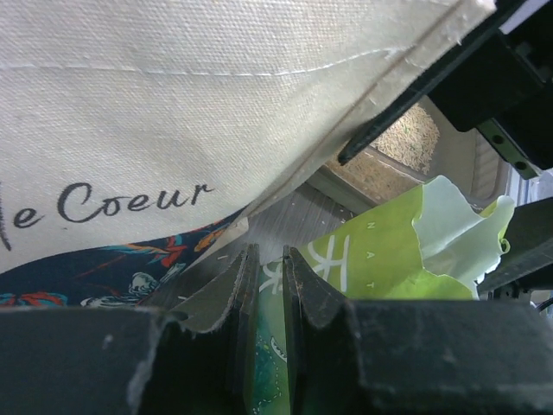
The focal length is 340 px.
Pixel <303, 391> lies at roughly 6.6 centimeters from the camera.
For pixel <348, 181> versus pixel <293, 197>, the deeper object is pixel <293, 197>.
From the viewpoint of this photo, pixel <371, 79> is 12.9 centimeters away.
The direct distance between pixel <529, 107> and pixel <538, 290> works out to 43.4 centimeters.
Comparing how far pixel <529, 107> and pixel <284, 205> are from the camera, the nearer is pixel <529, 107>.
Going straight from pixel <284, 205> to pixel <348, 181> covers 7.7 centimeters.
